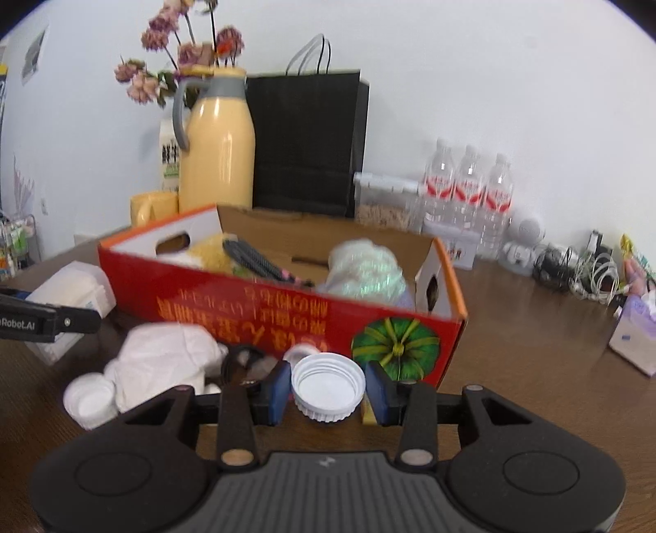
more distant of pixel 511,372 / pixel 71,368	pixel 511,372
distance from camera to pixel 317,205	56.0 centimetres
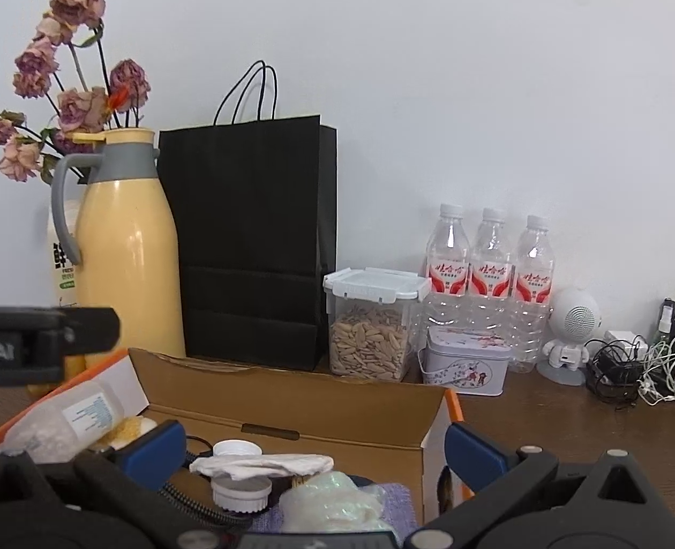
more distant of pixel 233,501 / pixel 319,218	pixel 319,218
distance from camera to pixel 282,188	48.7 centimetres
